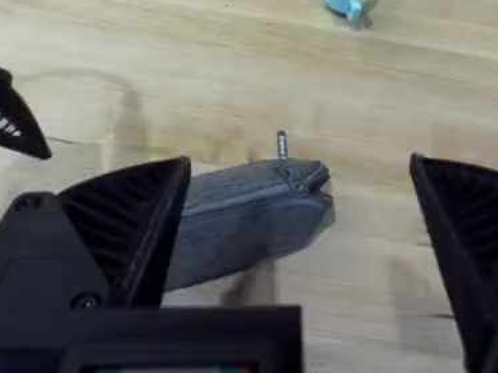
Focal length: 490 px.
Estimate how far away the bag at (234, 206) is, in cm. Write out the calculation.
Actual size ≈ 8.5 cm
Edge pixels: (216, 170), (262, 260)
Apparent size = √((262 − 216)² + (260 − 170)²) = 101 px
Depth = focal length × actual size ÷ apparent size = 490 × 8.5 ÷ 101 = 41.2 cm
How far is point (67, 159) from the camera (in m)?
0.469
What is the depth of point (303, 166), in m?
0.413
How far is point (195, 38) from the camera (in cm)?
54.1
